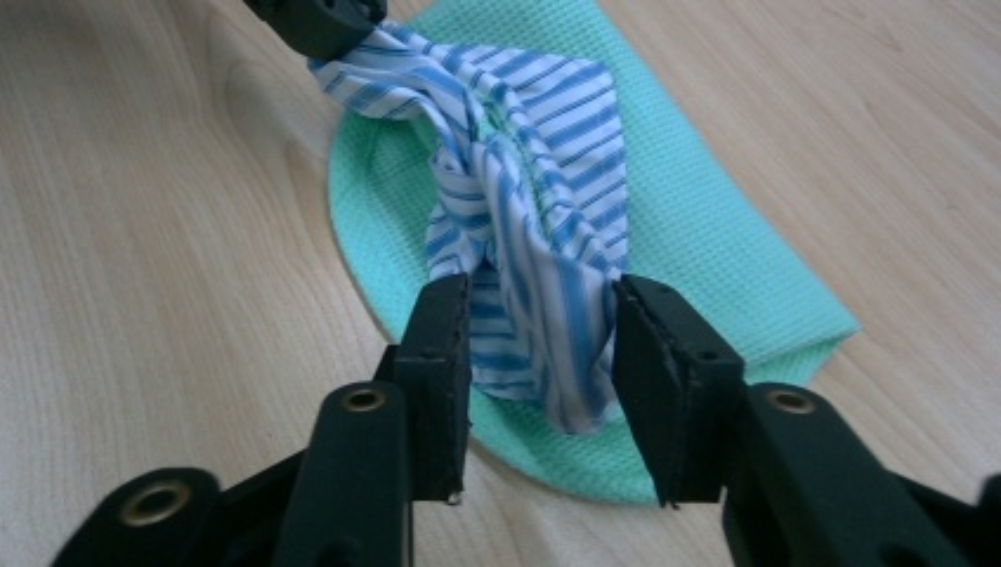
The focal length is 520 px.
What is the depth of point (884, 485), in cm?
5.4
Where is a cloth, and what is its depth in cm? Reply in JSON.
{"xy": [520, 109], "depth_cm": 12.4}
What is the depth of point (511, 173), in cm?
10.4
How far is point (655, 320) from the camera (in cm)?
8.2
